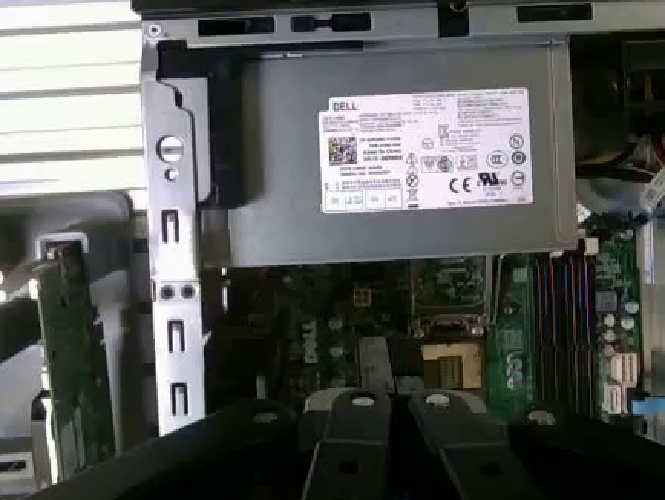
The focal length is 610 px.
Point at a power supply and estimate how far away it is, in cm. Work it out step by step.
Location: (385, 169)
Edges: (242, 160), (572, 143)
Size in the image = sqrt((572 - 242)**2 + (160 - 143)**2) = 330 px
True size ~ 12.2 cm
Distance = focal length * true size / size in the image = 610 * 12.2 / 330 = 22.6 cm
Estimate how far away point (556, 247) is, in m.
0.22
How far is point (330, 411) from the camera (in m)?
0.11
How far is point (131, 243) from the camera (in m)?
0.38
